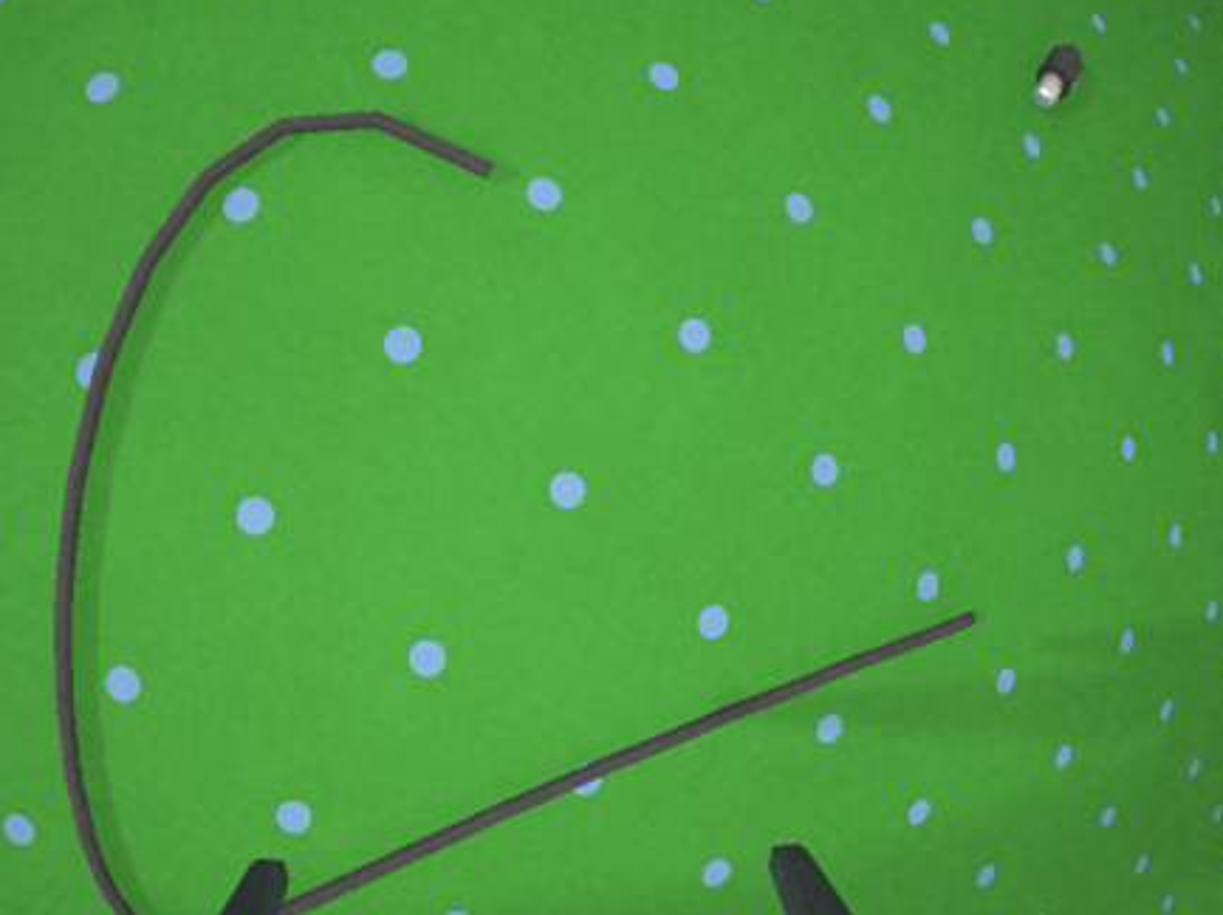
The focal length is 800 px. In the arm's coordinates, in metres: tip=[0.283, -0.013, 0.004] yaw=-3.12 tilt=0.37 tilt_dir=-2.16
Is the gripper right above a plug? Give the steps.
Plug: pixel (1057, 74)
Spot straight below the gripper: (465, 744)
Gap right in the picture: about 0.209 m
Gap up in the picture: about 0.201 m
Picture right, in the arm's axes = (cos(yaw), sin(yaw)) = (cos(-3.12), sin(-3.12)) = (-1.000, -0.022)
Picture up, in the arm's axes = (-sin(yaw), cos(yaw)) = (0.022, -1.000)
Move = gap right * picture right + gap up * picture up = 0.209 * (-1.000, -0.022) + 0.201 * (0.022, -1.000) = (-0.205, -0.206) m
Goal = tip + move = (0.283, -0.013) + (-0.205, -0.206) = (0.078, -0.219) m
Distance to move = sqrt((-0.205)^2 + (-0.206)^2) = 0.291 m
Lined up (within 0.02 m)? 0.291 >= 0.02, so no
